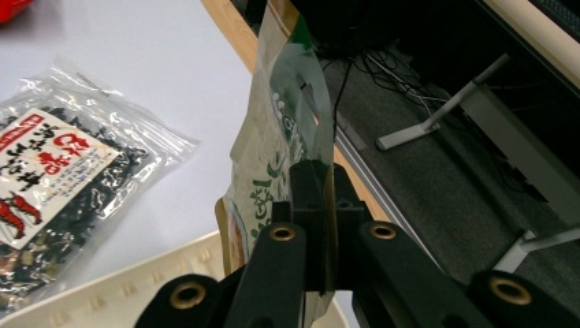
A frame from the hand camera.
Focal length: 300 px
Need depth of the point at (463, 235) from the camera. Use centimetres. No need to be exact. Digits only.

141

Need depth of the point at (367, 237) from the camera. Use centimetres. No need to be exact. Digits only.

7

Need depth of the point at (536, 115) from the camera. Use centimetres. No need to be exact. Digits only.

139

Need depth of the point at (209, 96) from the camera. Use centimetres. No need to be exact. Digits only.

43

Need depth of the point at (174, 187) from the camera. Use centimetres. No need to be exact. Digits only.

34

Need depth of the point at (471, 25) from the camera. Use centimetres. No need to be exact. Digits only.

165

